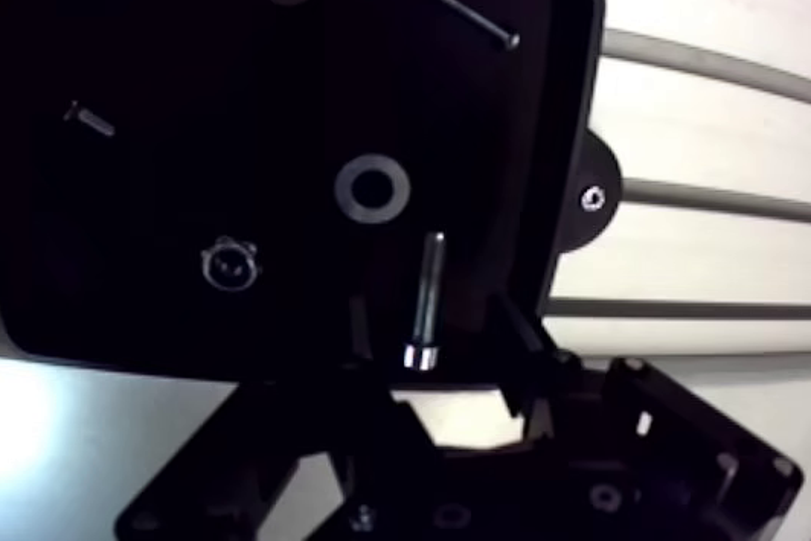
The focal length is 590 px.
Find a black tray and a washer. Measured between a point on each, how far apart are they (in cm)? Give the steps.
Black tray: pixel (250, 86), depth ~ 16.5 cm
Washer: pixel (368, 163), depth ~ 17.6 cm
Gap in the image plane ~ 4.1 cm
Depth gap = 17.6 - 16.5 = 1.1 cm
Total distance = sqrt(gap in the image plane**2 + depth gap**2) = sqrt(4.1**2 + 1.1**2) = 4.2 cm
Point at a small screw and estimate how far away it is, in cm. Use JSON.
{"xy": [592, 197], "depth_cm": 17.7}
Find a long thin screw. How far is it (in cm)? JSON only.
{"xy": [506, 37], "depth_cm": 15.3}
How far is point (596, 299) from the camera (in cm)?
20.8
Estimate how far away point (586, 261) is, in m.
0.199
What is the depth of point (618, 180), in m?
0.174
